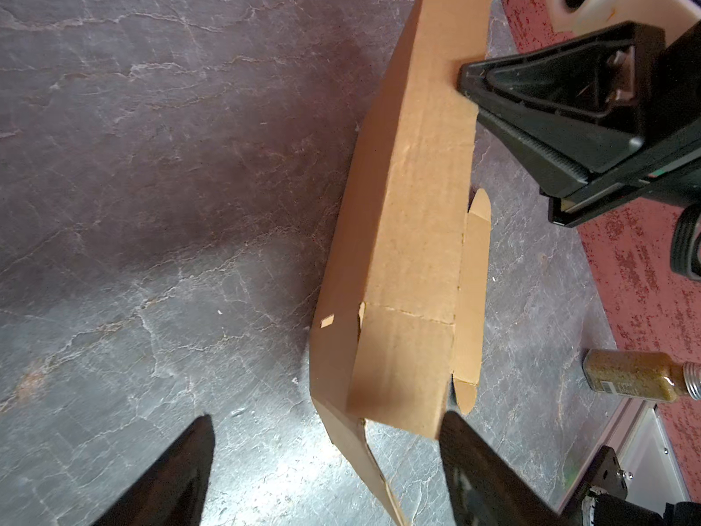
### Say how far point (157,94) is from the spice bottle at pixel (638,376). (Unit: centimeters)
64.1 centimeters

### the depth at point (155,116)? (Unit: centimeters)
21.4 centimeters

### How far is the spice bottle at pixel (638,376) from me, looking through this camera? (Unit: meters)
0.438 meters

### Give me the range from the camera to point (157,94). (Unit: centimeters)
21.6 centimeters

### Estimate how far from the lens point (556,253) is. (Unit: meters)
0.505 meters

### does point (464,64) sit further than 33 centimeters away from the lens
no

